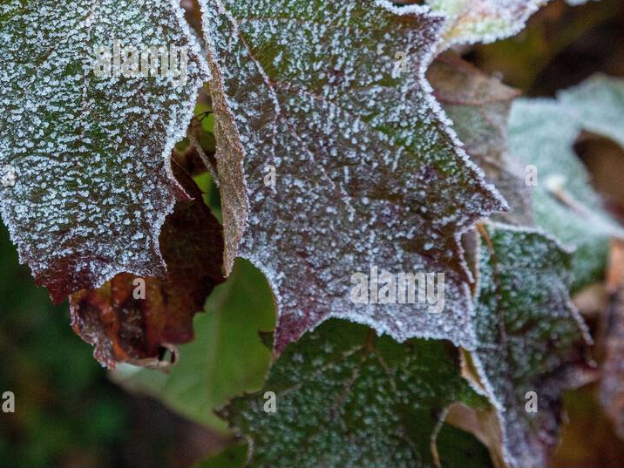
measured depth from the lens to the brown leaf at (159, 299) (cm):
35.7
